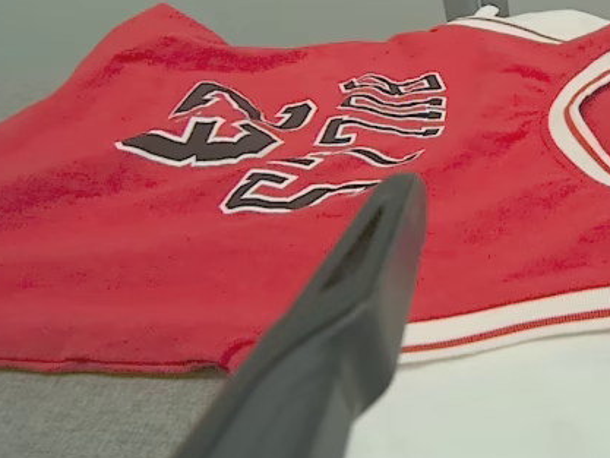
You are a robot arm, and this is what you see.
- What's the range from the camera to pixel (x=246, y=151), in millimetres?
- about 366 mm
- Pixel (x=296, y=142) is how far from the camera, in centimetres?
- about 37.8 cm
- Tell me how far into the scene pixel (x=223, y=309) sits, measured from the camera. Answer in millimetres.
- about 287 mm
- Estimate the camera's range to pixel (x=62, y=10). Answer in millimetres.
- about 975 mm
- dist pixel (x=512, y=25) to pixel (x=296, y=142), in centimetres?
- about 17.5 cm
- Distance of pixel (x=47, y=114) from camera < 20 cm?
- no
